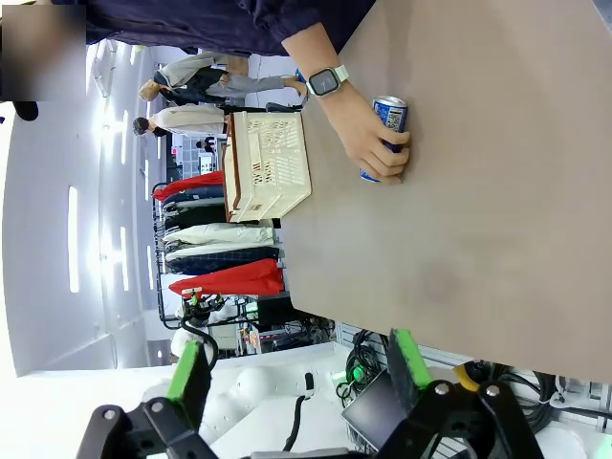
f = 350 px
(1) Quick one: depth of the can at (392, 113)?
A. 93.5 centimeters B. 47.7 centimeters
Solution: B.
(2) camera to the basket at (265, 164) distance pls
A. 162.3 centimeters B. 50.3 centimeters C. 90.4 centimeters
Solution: C.
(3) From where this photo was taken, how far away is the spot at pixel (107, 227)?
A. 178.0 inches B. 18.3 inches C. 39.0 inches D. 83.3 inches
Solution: A.
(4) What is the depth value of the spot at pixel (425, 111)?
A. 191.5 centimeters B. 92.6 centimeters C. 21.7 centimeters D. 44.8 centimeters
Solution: D.
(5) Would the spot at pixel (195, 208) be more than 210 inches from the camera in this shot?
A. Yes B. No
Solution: B.
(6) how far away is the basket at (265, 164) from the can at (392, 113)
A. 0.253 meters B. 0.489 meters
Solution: B.
